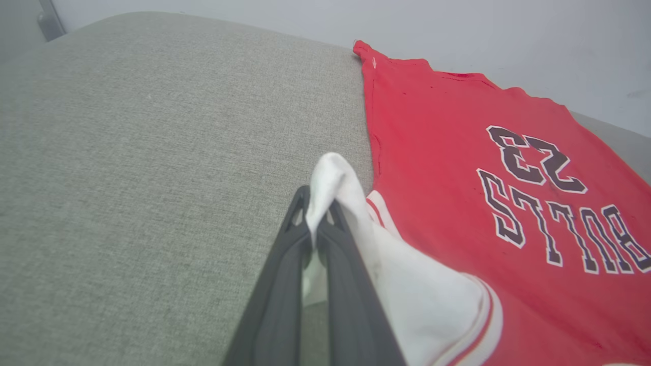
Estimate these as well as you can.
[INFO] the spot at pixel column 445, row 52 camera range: 558mm
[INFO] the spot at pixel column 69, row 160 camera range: 161mm
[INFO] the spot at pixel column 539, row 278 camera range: 166mm
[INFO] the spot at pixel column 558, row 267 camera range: 175mm
